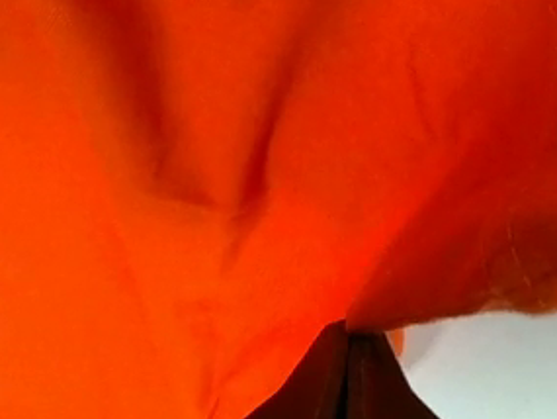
point (x=477, y=271) distance from viewpoint:
151 millimeters
est. distance point (x=61, y=253) to point (x=6, y=46):
69 millimeters
distance from point (x=280, y=292) to point (x=477, y=216):
65 millimeters
point (x=280, y=292) camera range:
201 millimeters
point (x=6, y=46) or point (x=415, y=359) farther away:
point (x=415, y=359)
point (x=382, y=402) or point (x=61, y=253) in front:
point (x=382, y=402)
point (x=477, y=271) distance from point (x=382, y=402):
59 millimeters
viewer distance to point (x=477, y=216):
154 millimeters
